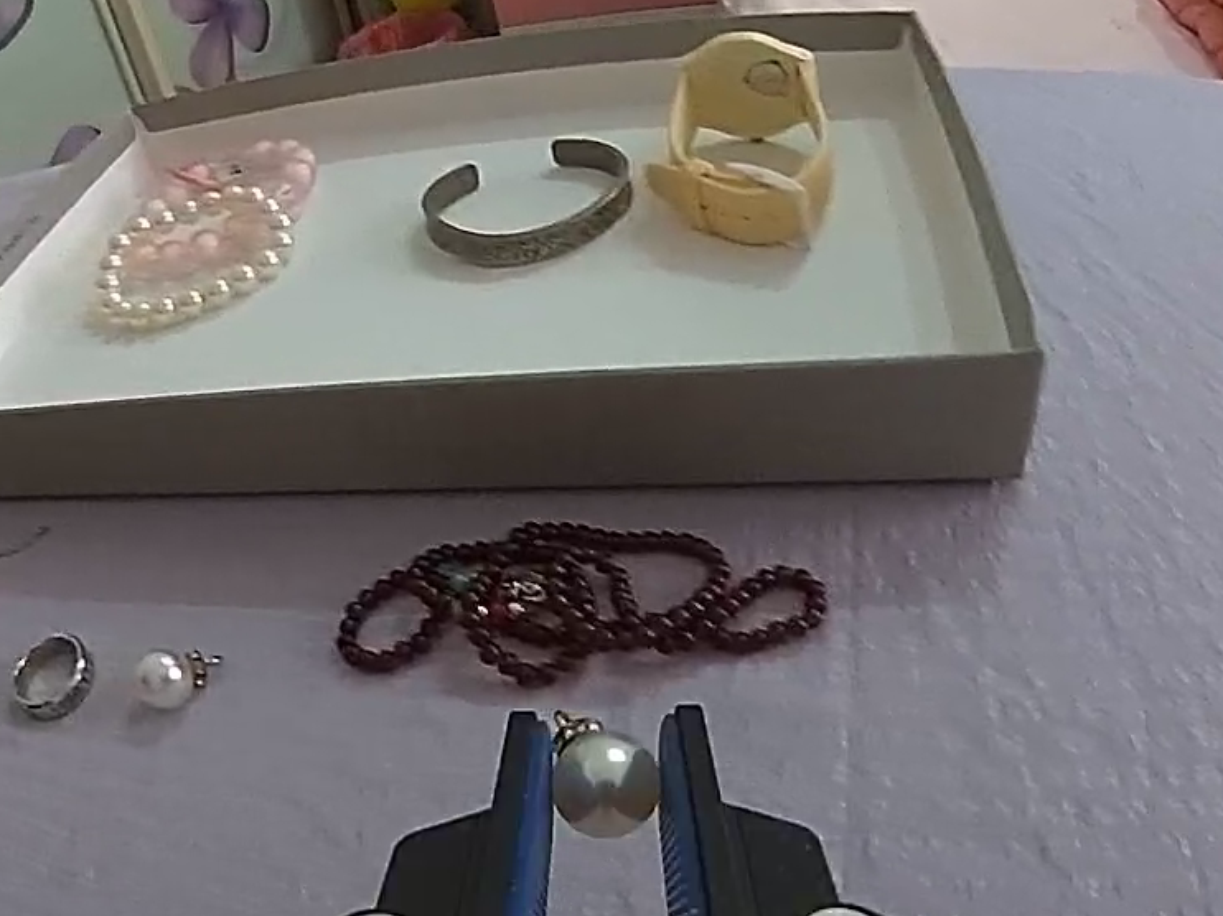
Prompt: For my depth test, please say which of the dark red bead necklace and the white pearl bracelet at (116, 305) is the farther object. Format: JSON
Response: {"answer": "white pearl bracelet"}

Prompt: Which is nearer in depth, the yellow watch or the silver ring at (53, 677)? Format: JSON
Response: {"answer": "silver ring"}

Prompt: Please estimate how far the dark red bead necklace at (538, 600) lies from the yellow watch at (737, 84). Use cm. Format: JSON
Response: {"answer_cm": 19.7}

